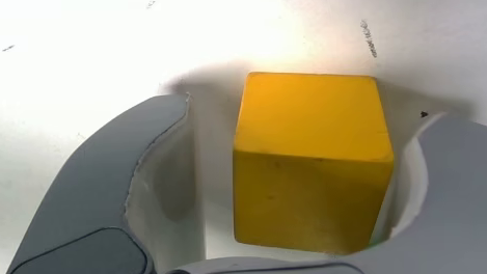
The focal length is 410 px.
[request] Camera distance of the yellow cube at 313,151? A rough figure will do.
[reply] Close to 10 cm.
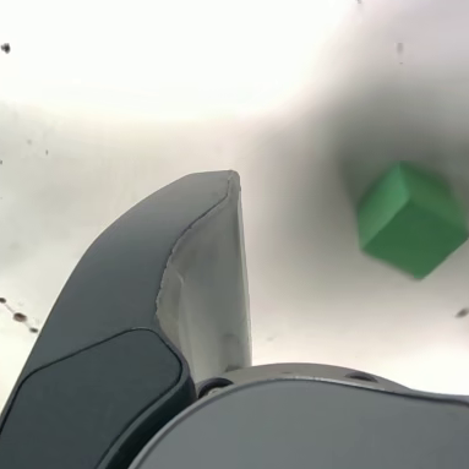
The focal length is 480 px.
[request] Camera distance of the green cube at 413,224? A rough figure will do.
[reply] Close to 24 cm.
